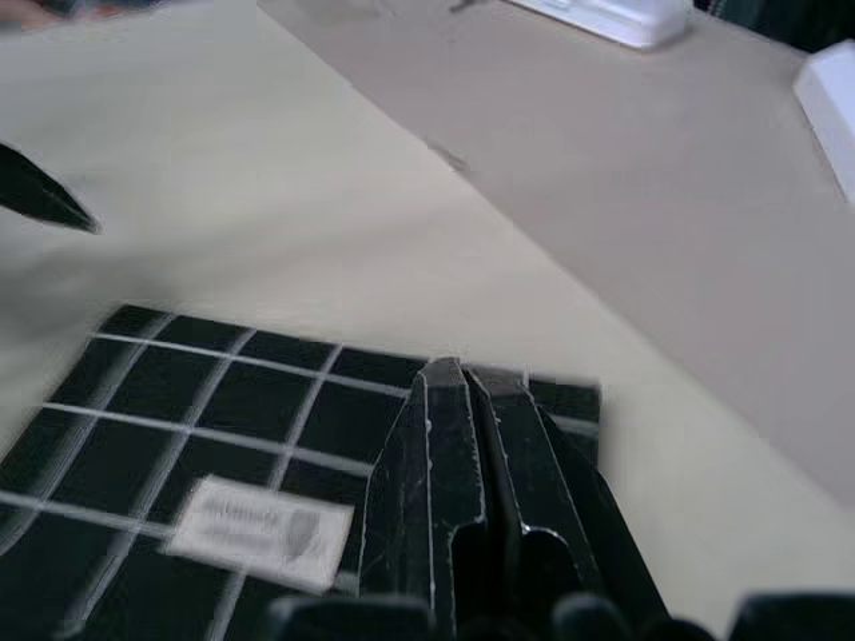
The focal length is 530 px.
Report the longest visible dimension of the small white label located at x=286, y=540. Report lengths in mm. Maybe 54 mm.
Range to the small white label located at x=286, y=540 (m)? Maybe 0.166 m.
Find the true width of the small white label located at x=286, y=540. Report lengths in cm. I'd put it at 2.5 cm.
